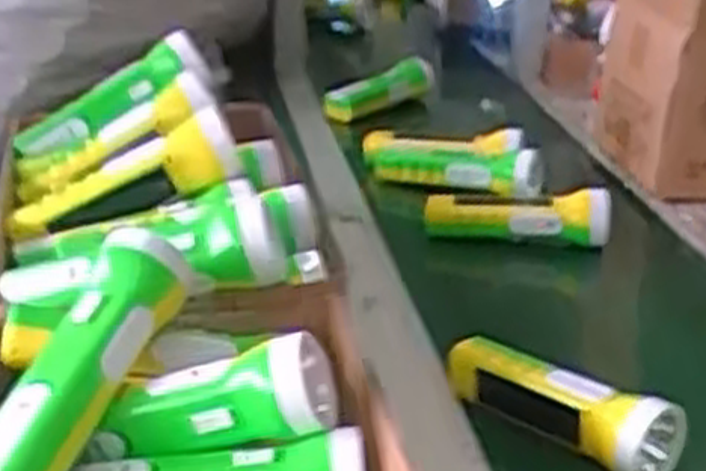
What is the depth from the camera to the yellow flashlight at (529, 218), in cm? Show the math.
Edge pixels: (423, 217), (611, 217)
Actual size across the line of sight ~ 17.7 cm
Size in pixels = 611 - 423 = 188 px
Focal length ~ 1150 px
Distance = focal length * actual size / size in pixels = 1150 * 17.7 / 188 = 108.3 cm
